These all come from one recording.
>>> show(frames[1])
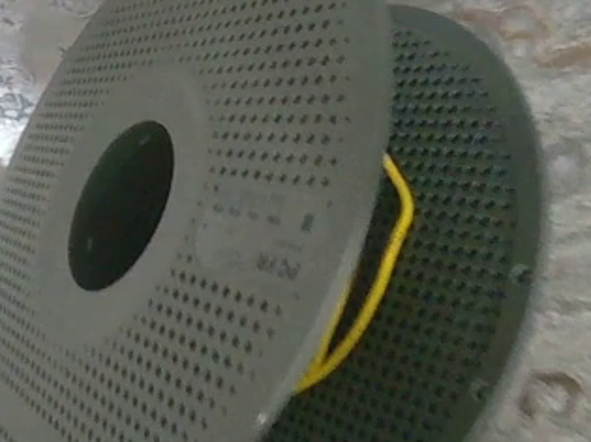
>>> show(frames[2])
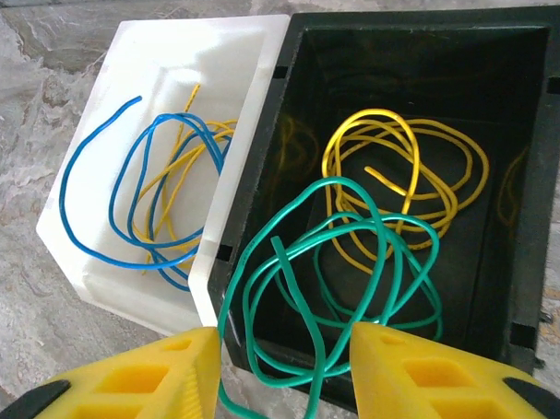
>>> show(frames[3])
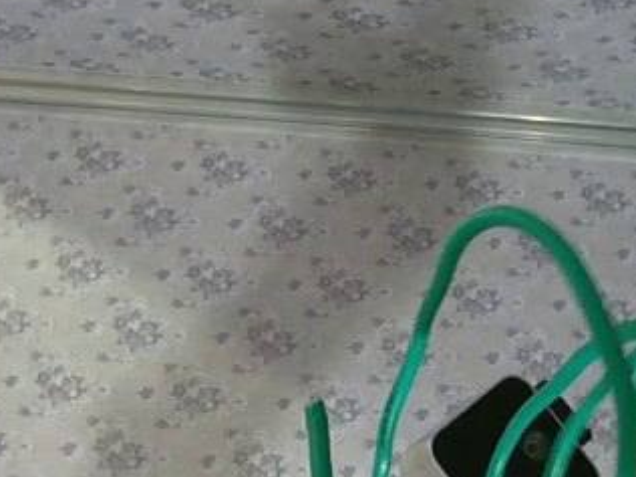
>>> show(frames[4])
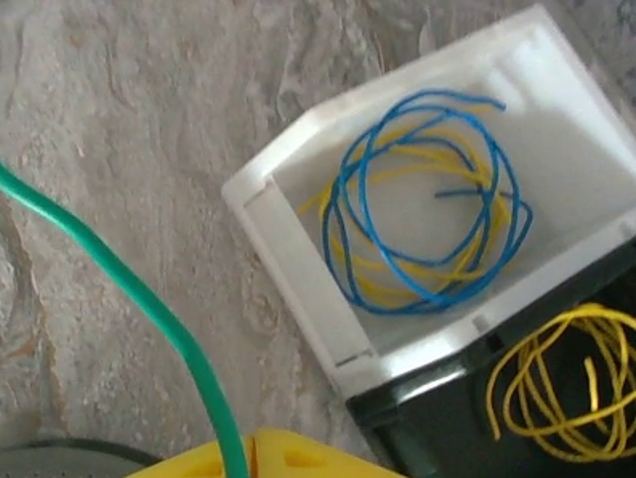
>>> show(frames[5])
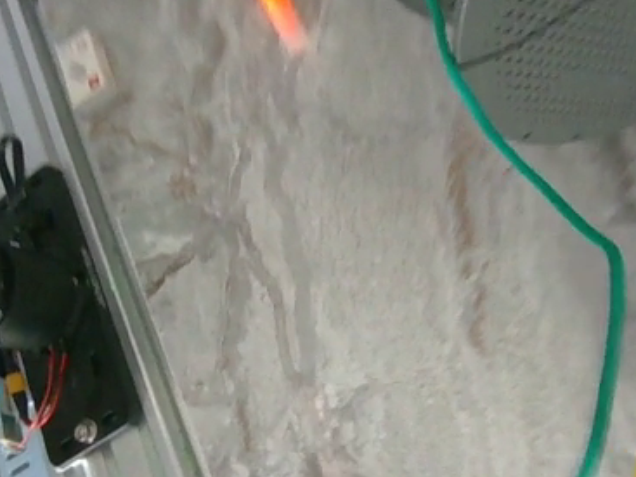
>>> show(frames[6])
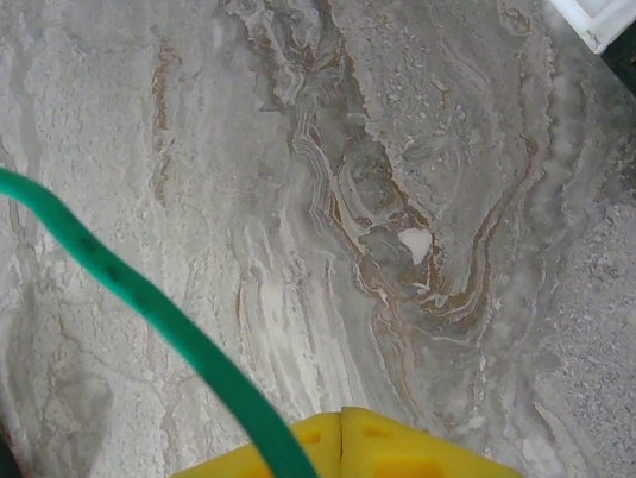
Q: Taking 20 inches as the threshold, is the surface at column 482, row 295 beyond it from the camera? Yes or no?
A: no
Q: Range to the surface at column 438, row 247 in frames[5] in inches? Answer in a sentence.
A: The surface at column 438, row 247 in frames[5] sits 14.1 inches from the camera.
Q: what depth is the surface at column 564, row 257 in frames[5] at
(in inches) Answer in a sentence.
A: Looking through the camera, the surface at column 564, row 257 in frames[5] is about 13.1 inches away.
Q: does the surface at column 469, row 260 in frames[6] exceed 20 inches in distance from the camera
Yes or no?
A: no
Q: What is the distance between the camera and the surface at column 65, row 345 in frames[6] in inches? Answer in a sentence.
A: The camera sees the surface at column 65, row 345 in frames[6] at a depth of 11.6 inches.
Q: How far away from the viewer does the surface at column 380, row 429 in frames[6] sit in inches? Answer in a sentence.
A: The camera is separated from the surface at column 380, row 429 in frames[6] by 3.2 inches.
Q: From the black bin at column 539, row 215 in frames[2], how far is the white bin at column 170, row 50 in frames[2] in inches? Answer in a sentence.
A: The vector from the black bin at column 539, row 215 in frames[2] to the white bin at column 170, row 50 in frames[2] has a length of 8.6 inches.
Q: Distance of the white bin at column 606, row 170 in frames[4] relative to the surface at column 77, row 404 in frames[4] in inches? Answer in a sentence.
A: The segment joining the surface at column 77, row 404 in frames[4] and the white bin at column 606, row 170 in frames[4] has a length of 11.4 inches.
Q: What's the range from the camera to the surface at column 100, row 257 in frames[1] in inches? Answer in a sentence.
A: The distance between the lens and the surface at column 100, row 257 in frames[1] is 9.1 inches.
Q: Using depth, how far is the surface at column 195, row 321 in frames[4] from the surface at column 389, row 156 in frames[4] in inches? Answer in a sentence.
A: Going straight from the surface at column 195, row 321 in frames[4] to the surface at column 389, row 156 in frames[4] covers 5.7 inches.
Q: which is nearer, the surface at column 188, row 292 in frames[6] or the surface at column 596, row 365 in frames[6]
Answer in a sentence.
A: Of the surface at column 596, row 365 in frames[6] and the surface at column 188, row 292 in frames[6], the one nearer the lens is the surface at column 596, row 365 in frames[6].
